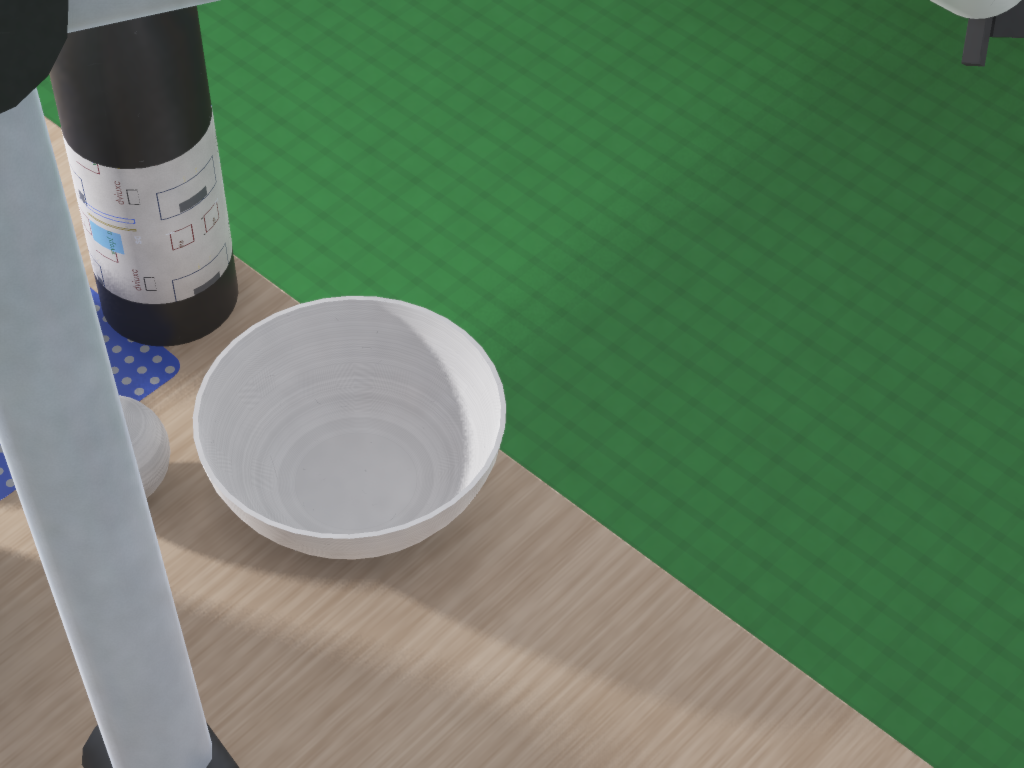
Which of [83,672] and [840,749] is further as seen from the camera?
[840,749]

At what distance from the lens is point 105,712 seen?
88.7 centimetres

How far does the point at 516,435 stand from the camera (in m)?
2.336

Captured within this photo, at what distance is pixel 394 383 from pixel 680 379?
1.149 meters

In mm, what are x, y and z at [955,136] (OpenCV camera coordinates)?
(561, -313, 2647)

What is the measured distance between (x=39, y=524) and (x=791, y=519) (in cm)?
155.9

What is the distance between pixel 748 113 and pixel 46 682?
5.560ft

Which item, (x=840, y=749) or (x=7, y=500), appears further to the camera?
(x=7, y=500)

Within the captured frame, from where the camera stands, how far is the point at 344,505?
1232mm

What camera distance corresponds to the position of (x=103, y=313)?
52.42 inches

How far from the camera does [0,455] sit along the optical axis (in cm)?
126.1

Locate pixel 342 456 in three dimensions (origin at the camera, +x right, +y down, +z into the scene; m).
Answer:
(-0.102, 0.044, 1.256)

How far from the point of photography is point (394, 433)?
1.265 metres

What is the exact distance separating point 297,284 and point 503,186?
29.5cm

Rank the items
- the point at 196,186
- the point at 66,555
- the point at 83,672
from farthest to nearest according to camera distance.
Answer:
the point at 196,186 → the point at 83,672 → the point at 66,555

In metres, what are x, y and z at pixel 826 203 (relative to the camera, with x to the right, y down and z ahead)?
(0.387, -0.222, 2.570)

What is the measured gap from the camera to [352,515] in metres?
1.228

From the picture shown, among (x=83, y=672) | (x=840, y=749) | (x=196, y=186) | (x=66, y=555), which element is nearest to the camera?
(x=66, y=555)

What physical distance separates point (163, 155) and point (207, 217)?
6.9 centimetres

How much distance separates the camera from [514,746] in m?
1.133

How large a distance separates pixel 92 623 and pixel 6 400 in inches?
5.52

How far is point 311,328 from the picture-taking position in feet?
4.125
